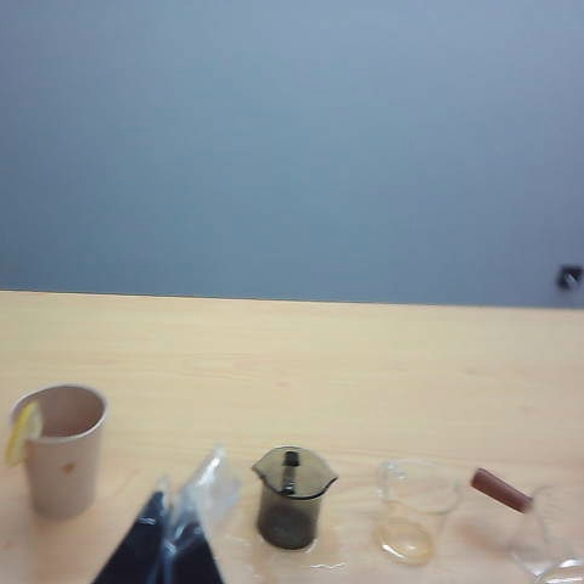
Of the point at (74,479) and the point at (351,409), the point at (351,409) is lower.
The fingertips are 31 cm off the tabletop.
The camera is 39 cm above the tabletop.
